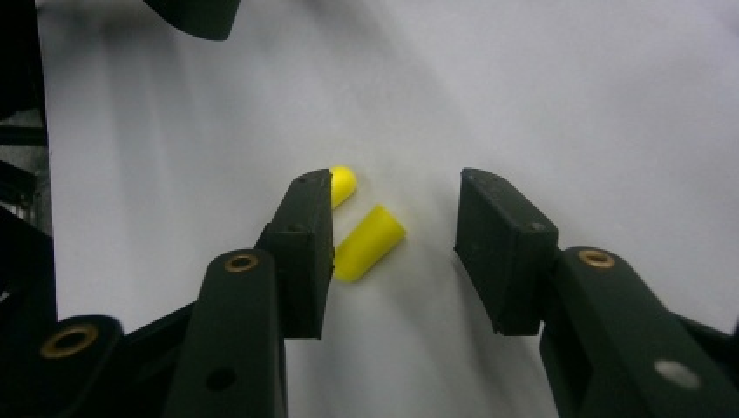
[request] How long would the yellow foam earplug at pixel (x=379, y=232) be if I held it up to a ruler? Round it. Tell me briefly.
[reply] It measures roughly 1 inch.
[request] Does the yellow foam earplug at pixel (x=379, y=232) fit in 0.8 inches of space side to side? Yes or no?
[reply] yes
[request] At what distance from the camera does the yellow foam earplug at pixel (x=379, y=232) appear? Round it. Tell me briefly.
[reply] Maybe 4 inches.
